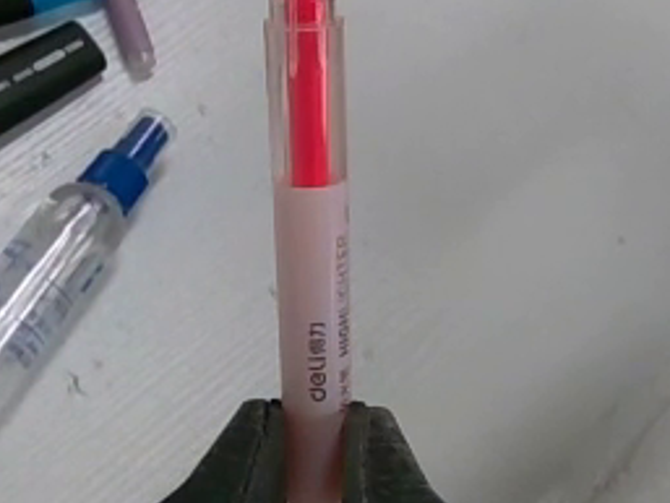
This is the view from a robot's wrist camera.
The surface at 324,87 closer than 0.2 m to the lens? Answer yes or no.
Yes.
The surface at 666,478 closer than 1 m to the lens? Answer yes or no.
Yes.
The surface at 655,129 closer than 0.4 m to the lens? Answer yes or no.
No.
